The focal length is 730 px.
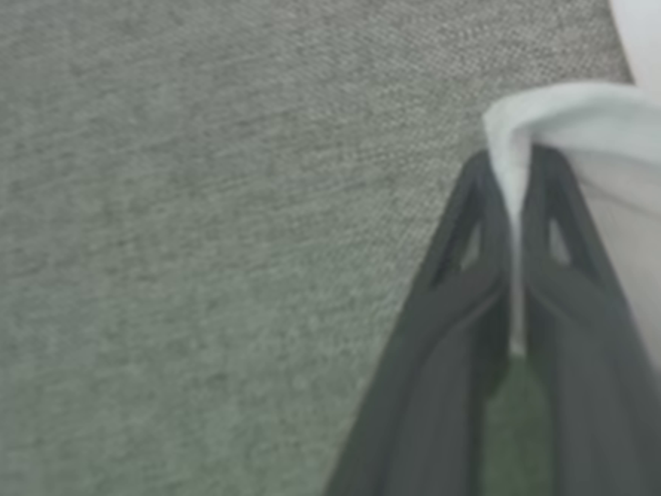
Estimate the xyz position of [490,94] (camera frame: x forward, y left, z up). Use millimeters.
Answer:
(106, -23, 22)

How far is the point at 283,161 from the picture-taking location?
0.117m

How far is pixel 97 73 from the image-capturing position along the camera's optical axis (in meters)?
0.132

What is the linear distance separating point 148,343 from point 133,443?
0.013 metres

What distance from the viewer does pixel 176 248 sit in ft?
0.397

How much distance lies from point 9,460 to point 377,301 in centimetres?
5.7

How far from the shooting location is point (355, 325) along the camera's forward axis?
0.109m

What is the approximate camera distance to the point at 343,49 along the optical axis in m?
0.116

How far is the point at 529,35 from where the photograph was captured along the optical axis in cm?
10.5

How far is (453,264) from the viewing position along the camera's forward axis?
84mm

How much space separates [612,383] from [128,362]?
0.076 metres

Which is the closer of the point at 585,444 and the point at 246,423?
the point at 585,444

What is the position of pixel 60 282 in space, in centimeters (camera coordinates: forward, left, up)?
(12.7, 3.9, -0.4)

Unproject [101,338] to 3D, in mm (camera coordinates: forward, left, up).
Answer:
(123, 32, -12)

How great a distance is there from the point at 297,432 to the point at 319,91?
1.94 inches

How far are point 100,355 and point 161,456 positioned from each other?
18mm

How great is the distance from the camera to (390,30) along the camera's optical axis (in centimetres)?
11.4

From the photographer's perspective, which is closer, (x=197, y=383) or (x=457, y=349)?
(x=457, y=349)

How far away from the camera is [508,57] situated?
10.6 cm

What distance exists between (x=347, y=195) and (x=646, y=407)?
0.195ft
